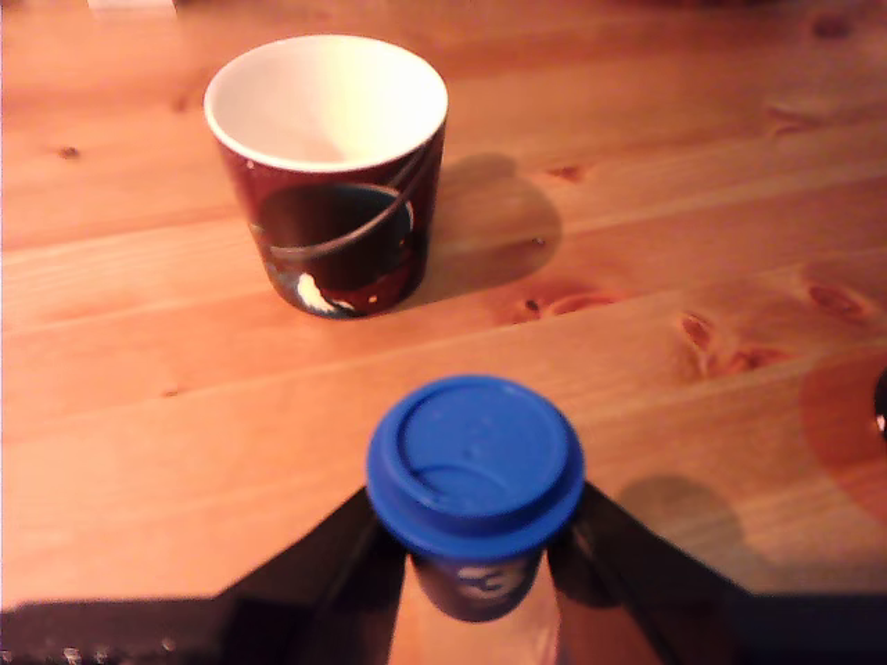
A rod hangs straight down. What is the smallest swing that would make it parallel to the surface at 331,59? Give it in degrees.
12
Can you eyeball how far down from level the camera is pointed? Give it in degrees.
51
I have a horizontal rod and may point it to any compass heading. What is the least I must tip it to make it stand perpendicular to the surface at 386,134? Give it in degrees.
5
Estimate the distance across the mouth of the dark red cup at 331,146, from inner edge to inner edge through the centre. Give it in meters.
0.077
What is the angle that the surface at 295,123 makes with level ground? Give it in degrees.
85
